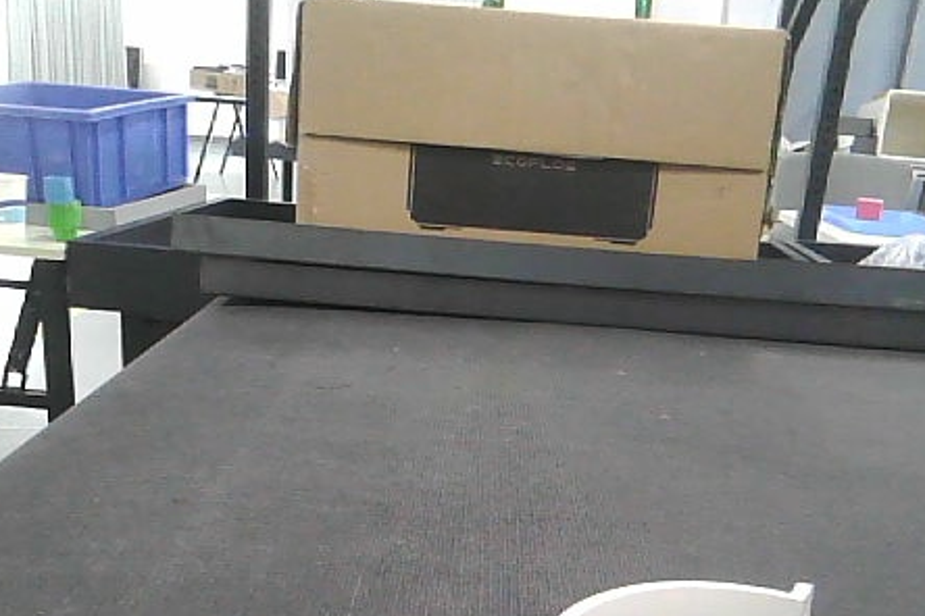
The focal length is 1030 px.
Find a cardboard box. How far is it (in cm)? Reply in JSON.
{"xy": [540, 125], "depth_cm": 97.1}
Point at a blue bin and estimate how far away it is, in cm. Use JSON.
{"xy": [40, 132], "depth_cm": 149.5}
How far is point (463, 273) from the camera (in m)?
0.99
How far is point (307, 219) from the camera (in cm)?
101.6
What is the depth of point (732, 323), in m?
1.00
